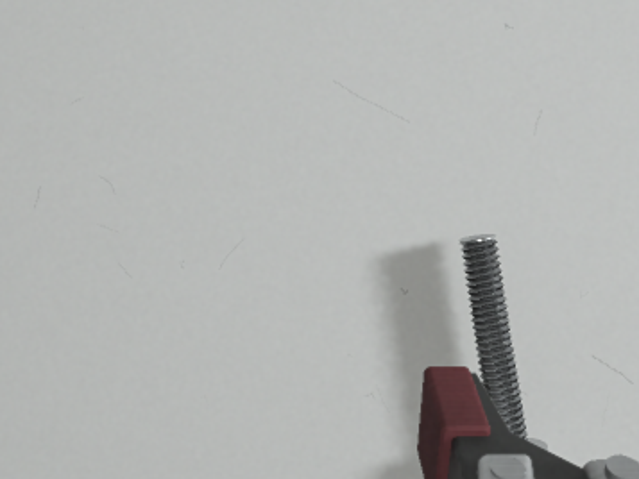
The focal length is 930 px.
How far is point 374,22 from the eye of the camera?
30.6cm

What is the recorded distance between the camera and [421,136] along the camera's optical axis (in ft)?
1.01

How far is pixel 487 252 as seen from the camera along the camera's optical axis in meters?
0.30

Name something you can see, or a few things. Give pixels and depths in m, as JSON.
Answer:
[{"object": "bolt", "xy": [494, 331], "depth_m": 0.298}]

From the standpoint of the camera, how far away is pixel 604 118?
0.31 metres

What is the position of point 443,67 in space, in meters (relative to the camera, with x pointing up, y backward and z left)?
(0.056, -0.306, -0.040)

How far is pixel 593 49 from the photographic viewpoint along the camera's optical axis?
305 mm

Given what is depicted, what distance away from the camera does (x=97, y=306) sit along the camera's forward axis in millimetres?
317

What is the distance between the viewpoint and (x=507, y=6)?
0.30 metres

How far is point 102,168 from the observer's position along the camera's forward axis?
12.31 inches

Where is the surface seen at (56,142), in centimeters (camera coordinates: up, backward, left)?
(3.3, -31.2, 9.0)
